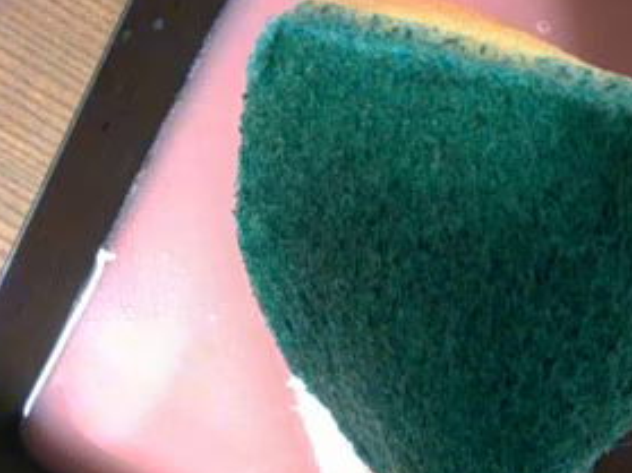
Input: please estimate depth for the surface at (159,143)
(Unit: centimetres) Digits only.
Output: 25
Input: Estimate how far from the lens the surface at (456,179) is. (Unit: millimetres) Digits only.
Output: 73
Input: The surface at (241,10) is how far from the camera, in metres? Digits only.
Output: 0.24
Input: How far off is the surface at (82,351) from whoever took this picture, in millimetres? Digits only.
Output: 265
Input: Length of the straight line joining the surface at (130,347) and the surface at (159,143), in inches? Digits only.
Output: 3
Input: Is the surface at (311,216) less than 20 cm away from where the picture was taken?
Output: yes
